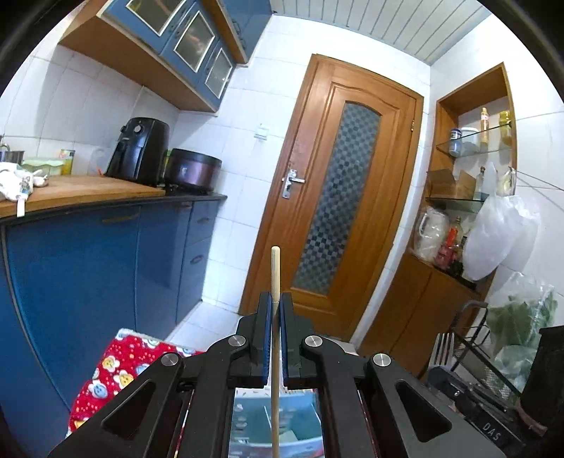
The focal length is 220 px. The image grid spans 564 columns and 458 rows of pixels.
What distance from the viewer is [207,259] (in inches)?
56.19

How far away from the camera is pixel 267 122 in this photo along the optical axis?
1.23 meters

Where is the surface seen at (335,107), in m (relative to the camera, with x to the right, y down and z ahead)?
(0.367, -0.846, 1.154)

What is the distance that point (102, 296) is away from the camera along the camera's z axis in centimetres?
47.1

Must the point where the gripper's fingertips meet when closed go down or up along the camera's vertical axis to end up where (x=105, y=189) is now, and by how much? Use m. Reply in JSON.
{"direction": "up", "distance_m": 0.174}

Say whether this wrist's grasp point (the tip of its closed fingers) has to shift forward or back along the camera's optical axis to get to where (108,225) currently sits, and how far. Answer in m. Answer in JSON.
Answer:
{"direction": "forward", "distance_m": 0.319}

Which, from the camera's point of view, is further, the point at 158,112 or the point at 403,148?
the point at 403,148

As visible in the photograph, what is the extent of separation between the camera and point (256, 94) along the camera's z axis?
1192 mm

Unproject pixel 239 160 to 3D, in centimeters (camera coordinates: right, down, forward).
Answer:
(-24.3, -51.1, 129.6)

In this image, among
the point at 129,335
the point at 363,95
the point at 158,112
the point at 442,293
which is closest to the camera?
the point at 129,335

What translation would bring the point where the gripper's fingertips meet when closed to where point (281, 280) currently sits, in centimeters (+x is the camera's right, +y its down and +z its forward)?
(2.5, 22.5, 128.6)

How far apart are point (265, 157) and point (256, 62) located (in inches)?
29.15

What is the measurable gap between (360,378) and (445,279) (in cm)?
100.4

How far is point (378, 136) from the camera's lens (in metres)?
1.18

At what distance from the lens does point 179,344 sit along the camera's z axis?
1021 mm

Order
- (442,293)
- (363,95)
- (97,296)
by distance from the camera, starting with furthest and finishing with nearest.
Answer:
(363,95) > (442,293) > (97,296)

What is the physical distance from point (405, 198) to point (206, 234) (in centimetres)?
129.4

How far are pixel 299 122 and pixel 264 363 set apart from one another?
54.11 inches

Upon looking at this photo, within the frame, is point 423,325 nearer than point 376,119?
Yes

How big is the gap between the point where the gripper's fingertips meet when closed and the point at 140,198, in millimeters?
593

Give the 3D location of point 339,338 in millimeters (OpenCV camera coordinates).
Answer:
(462, 724, 1475)

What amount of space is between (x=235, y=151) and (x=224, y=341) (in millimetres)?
1373

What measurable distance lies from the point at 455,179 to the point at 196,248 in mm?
1482

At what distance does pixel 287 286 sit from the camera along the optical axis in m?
1.42

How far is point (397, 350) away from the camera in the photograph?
909 mm

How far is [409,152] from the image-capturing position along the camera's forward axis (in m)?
1.18

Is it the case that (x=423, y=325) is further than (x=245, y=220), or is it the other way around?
(x=245, y=220)
